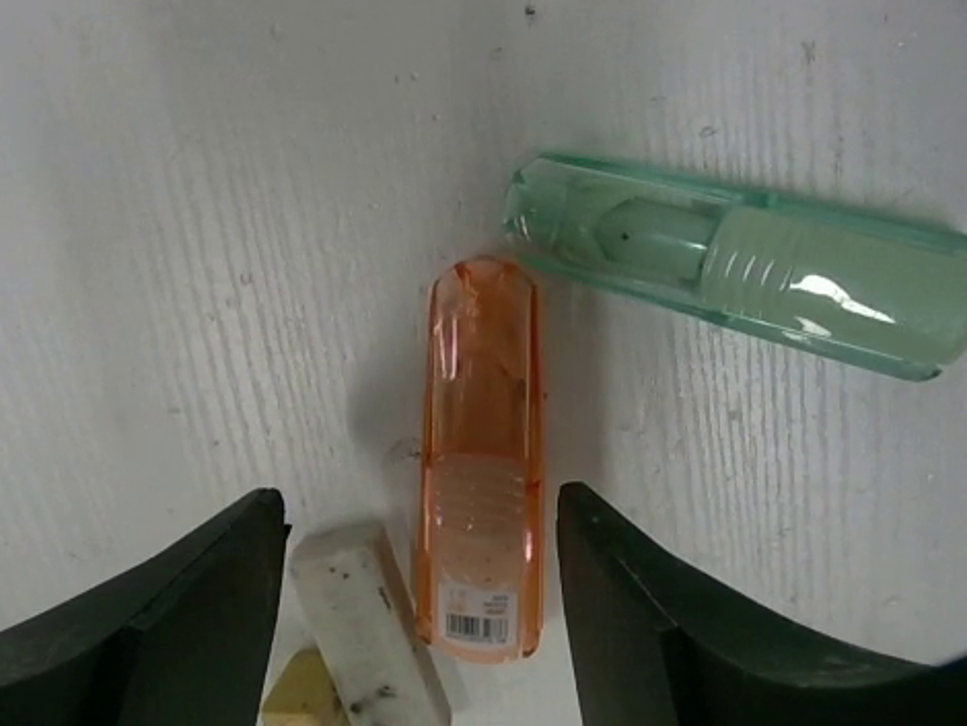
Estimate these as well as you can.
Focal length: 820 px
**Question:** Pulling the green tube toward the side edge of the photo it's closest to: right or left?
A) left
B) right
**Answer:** B

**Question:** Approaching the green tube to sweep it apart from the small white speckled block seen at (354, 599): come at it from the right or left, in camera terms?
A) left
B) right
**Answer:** A

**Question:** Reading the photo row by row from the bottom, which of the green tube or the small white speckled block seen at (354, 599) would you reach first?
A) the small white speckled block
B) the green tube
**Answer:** A

